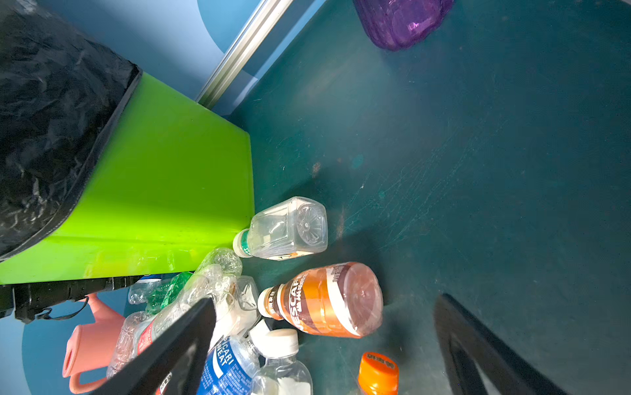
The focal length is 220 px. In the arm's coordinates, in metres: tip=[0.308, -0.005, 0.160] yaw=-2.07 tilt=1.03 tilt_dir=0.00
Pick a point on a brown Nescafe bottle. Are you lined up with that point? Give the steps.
Brown Nescafe bottle: at (328, 300)
Going straight down, the gripper lands at: (415, 290)
Offset right in the picture ≈ -0.054 m
Offset up in the picture ≈ -0.005 m
Picture right, in the arm's axes = (cos(yaw), sin(yaw)) = (cos(-2.07), sin(-2.07)) = (-0.479, -0.878)
Picture up, in the arm's axes = (-sin(yaw), cos(yaw)) = (0.878, -0.479)
Move = offset right × picture right + offset up × picture up = -0.054 × (-0.479, -0.878) + (-0.005) × (0.878, -0.479) = (0.021, 0.050) m
Target = tip + move = (0.308, -0.005) + (0.021, 0.050) = (0.329, 0.045) m
Distance to move = √(0.021² + 0.050²) = 0.054 m
Lined up (within 0.02 m)? 0.054 ≥ 0.02, so no
